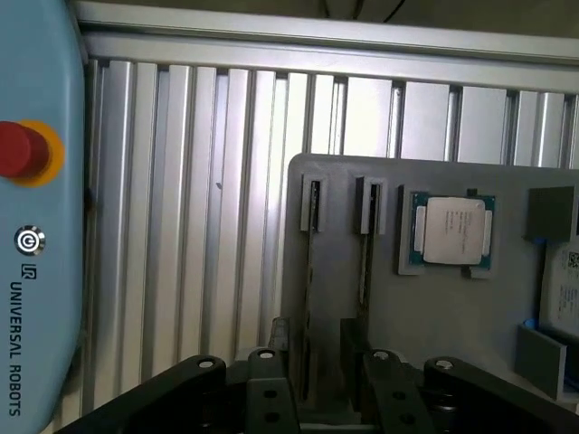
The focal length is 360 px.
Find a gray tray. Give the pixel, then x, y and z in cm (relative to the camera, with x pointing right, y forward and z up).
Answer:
[452,316], at (11.1, 24.0, -6.5)

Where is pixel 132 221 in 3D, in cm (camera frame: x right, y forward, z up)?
(-10.7, 24.4, -0.1)

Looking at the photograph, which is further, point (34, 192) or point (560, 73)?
point (560, 73)

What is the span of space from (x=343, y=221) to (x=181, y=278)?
0.12 m

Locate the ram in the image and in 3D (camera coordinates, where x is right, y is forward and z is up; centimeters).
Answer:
[310, 262], at (1.3, 21.4, -2.5)

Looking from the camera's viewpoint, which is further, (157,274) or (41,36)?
(157,274)

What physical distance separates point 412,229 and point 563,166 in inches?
4.88

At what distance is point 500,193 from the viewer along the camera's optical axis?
0.23 metres

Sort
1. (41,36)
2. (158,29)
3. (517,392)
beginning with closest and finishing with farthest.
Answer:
(517,392)
(41,36)
(158,29)

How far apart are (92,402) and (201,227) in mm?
146

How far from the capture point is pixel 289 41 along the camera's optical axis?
24.4 cm

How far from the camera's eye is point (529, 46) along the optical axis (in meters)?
0.24

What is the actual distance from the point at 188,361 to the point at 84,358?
7.55 inches

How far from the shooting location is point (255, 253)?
0.807 ft

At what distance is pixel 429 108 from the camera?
9.55 inches

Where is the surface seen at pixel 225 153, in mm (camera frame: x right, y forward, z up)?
(-43, 244, 46)

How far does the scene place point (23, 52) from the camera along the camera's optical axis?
0.646 feet

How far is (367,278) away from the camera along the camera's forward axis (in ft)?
0.71

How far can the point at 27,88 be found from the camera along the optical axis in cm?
19.8
